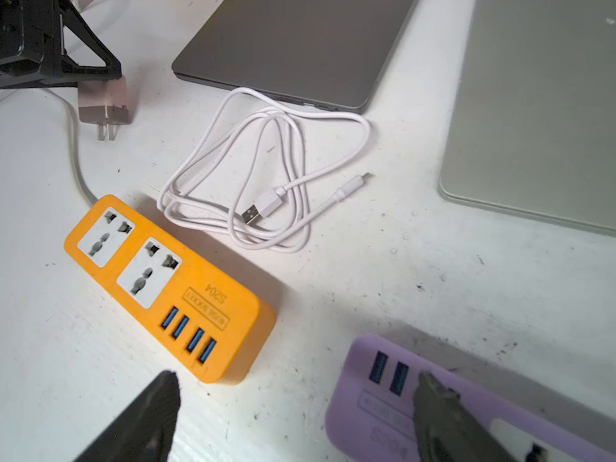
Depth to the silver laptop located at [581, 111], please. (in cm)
Close to 20.1 cm.
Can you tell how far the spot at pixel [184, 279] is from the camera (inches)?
Estimated at 7.0 in.
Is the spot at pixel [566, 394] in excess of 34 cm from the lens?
no
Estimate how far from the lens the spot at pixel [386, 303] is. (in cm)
18.5 cm from the camera.
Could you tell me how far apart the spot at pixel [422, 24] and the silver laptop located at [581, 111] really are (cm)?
My estimate is 14.8 cm.
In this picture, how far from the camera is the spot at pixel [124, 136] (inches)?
Its depth is about 11.2 in.
